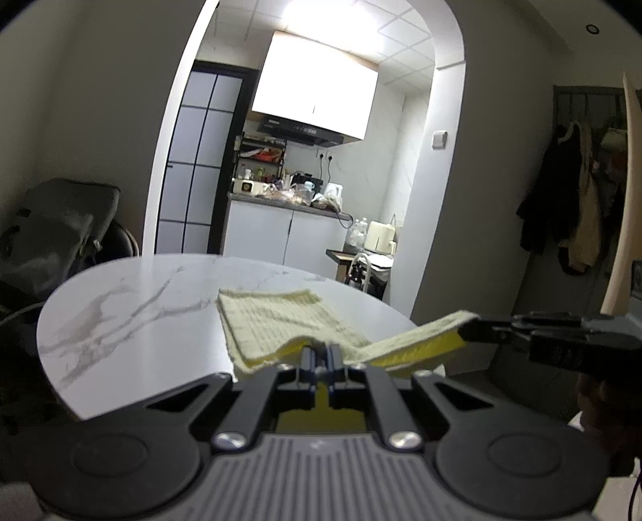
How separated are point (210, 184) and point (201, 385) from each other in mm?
2677

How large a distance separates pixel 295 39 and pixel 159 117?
1.851m

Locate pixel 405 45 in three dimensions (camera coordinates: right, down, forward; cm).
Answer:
(68.2, -185.2, 167.1)

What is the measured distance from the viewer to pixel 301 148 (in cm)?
253.9

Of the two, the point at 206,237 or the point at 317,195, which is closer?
the point at 317,195

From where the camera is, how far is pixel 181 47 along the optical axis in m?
0.671

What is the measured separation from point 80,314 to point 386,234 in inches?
92.05

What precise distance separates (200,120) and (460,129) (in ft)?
7.000

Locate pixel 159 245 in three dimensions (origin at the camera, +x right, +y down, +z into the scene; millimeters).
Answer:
(-1457, -350, 2450)

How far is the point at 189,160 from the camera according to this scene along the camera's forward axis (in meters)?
2.285

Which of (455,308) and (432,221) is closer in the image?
(432,221)

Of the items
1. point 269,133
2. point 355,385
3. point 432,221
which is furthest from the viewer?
point 269,133

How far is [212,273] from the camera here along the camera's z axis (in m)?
0.525

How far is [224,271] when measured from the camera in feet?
1.829

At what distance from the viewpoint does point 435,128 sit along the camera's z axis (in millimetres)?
1238

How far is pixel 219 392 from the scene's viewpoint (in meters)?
0.081

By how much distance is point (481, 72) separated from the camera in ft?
3.393

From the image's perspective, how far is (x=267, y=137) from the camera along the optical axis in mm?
2360

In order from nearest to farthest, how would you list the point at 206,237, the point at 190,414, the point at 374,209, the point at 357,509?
1. the point at 357,509
2. the point at 190,414
3. the point at 206,237
4. the point at 374,209

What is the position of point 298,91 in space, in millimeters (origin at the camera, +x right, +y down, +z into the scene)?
(-151, -1530, 2000)

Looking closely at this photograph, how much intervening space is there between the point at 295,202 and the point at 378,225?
709 millimetres

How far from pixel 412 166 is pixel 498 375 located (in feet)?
6.516

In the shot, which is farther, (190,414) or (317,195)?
(317,195)
